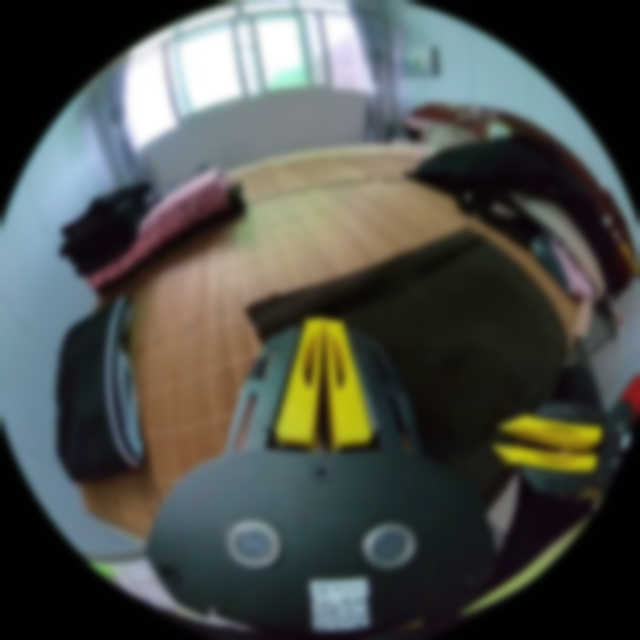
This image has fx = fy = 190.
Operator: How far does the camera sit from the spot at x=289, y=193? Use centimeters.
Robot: It's about 48 cm away.
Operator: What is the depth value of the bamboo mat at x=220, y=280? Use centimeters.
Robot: It's roughly 30 cm from the lens.
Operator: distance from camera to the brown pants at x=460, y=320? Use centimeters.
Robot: About 19 cm.
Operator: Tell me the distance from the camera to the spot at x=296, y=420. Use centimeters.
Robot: The depth is 7 cm.
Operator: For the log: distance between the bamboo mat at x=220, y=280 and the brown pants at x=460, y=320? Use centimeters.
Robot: Roughly 37 cm.
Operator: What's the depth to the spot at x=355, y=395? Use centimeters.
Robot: Roughly 8 cm from the viewpoint.
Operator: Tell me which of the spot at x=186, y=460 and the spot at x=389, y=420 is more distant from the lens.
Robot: The spot at x=186, y=460 is further away.
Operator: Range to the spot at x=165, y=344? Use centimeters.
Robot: Approximately 24 cm.
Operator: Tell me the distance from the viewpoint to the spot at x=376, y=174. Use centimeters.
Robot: Roughly 55 cm from the viewpoint.
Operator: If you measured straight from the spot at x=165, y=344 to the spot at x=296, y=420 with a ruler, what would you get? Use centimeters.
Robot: Estimated: 30 cm.
